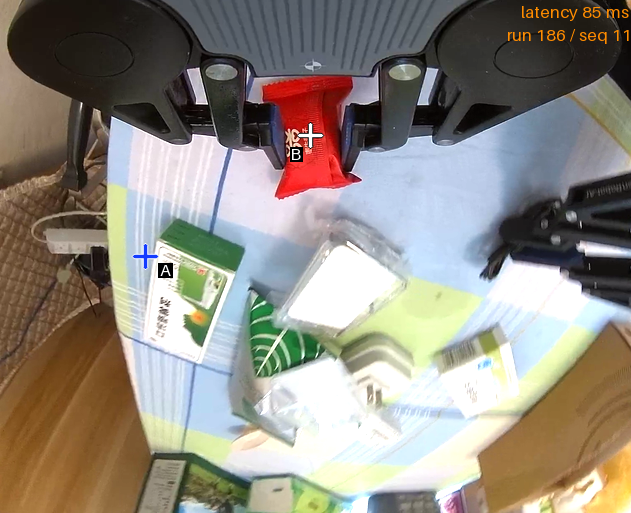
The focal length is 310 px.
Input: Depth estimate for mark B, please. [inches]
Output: 4.9 in
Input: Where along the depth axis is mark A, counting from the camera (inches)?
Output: 9.0 in
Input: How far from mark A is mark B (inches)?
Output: 7.0 in
